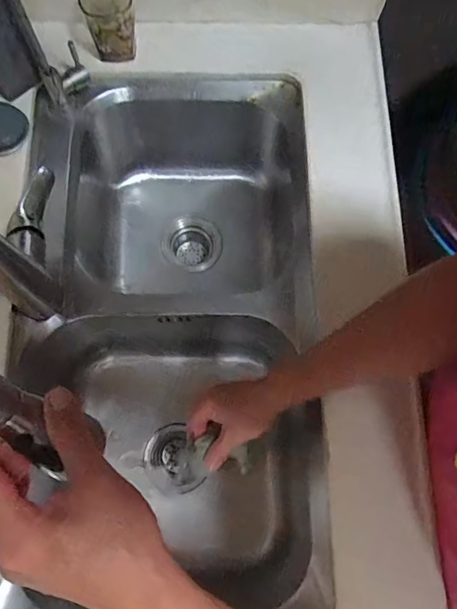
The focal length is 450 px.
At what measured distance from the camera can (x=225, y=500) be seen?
0.706 metres

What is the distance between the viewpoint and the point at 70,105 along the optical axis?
700 millimetres

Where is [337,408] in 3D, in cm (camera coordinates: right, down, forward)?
(12.7, 12.3, 51.6)

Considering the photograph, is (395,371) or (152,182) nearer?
(395,371)

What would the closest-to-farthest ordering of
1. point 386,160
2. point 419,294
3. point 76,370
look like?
point 419,294 → point 386,160 → point 76,370

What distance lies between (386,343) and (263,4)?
564 millimetres

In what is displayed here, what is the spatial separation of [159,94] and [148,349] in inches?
16.11

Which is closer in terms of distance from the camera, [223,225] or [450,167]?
[450,167]

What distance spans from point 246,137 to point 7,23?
38.5cm

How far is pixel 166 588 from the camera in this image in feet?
0.757

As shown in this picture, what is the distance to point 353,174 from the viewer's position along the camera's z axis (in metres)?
0.672

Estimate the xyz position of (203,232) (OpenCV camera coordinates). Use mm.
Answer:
(-49, -134, 877)

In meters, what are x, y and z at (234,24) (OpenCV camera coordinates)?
(0.009, -0.433, 0.749)

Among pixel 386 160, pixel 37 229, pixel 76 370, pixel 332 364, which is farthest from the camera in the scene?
pixel 76 370

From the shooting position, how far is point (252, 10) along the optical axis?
731 millimetres

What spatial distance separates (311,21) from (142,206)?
16.10 inches

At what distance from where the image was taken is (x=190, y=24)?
74.8 cm

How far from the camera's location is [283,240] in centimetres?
79.4

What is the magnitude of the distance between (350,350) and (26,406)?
337mm

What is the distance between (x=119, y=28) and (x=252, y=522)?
0.769 m

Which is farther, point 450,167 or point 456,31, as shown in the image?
point 456,31

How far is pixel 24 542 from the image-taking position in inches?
8.66

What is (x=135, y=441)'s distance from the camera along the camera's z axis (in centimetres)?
75.8
